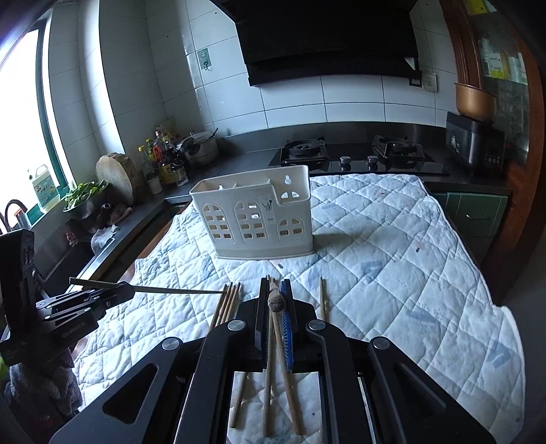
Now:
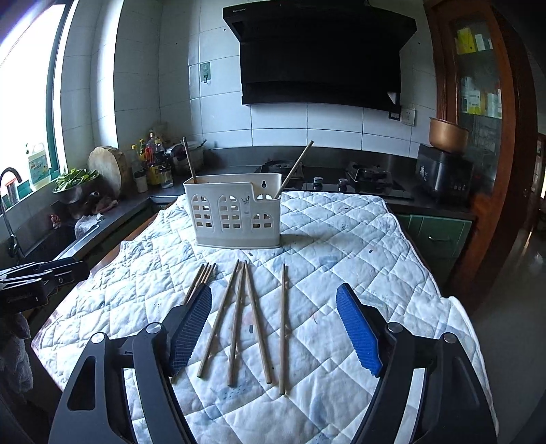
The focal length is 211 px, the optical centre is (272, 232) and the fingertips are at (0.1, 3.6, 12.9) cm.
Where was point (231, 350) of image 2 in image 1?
[266, 395]
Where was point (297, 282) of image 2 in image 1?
[338, 301]
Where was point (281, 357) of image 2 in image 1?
[322, 402]
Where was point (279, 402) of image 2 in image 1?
out of view
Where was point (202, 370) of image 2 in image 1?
[235, 418]
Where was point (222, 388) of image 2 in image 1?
[258, 439]
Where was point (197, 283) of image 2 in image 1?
[221, 310]
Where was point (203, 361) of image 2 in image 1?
[236, 408]
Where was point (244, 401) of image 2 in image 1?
out of view
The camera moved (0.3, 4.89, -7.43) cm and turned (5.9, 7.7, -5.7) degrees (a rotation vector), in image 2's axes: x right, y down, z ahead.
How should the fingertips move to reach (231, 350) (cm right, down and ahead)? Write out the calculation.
In image 1: (266, 395)
Lens distortion: too large to triangulate
Estimated depth: about 23.4 cm
Right of the camera: about -5.2 cm
Down from the camera: about 15.0 cm
From the fingertips = (right, down, depth) - fingertips = (-5.2, 15.0, 23.4) - (0.1, 3.6, 12.9) = (-5.3, 11.4, 10.5) cm
Would closing now pinch that exact spot? no
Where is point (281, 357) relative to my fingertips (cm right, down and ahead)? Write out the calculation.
In image 1: (322, 402)
Lens distortion: too large to triangulate
Estimated depth: about 22.5 cm
Right of the camera: about 1.2 cm
Down from the camera: about 15.2 cm
From the fingertips = (right, down, depth) - fingertips = (1.2, 15.2, 22.5) - (0.1, 3.6, 12.9) = (1.1, 11.6, 9.6) cm
Would closing now pinch that exact spot? no
